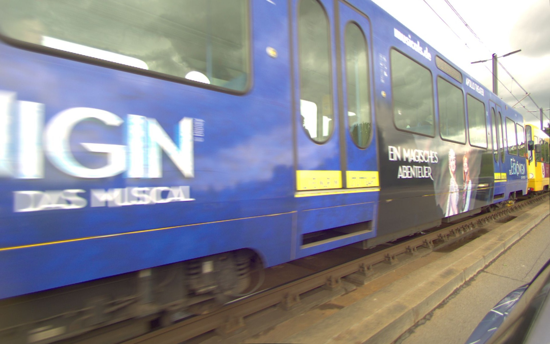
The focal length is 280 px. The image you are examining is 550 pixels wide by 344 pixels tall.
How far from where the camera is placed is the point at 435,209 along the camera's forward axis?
182 inches

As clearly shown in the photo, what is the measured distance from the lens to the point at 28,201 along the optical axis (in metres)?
1.33

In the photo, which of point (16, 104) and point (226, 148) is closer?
point (16, 104)

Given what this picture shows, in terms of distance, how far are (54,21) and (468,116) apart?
6.95 metres

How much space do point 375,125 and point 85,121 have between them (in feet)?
9.65

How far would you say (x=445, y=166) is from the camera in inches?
193

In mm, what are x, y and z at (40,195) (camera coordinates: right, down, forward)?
(-1119, 123, 1380)

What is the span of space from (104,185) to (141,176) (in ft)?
0.64

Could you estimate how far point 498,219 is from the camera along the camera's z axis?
8396 millimetres

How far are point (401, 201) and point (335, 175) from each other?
1512 millimetres

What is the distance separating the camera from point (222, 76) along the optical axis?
6.55 feet

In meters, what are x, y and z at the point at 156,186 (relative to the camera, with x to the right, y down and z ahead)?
(-0.70, 0.10, 1.72)

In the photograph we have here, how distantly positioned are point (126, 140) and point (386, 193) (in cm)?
295

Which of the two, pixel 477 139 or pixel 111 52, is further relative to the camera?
pixel 477 139

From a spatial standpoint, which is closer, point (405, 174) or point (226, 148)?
point (226, 148)

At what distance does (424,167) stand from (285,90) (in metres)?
2.87

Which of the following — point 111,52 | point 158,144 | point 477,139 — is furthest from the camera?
point 477,139

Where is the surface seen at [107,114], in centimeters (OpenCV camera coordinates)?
(-92, -29, 160)

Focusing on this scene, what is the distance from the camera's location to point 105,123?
1606 mm

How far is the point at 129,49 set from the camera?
5.22 ft

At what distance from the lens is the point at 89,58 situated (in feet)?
5.08

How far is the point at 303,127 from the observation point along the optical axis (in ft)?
8.42

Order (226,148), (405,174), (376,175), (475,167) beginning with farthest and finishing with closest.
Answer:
(475,167), (405,174), (376,175), (226,148)
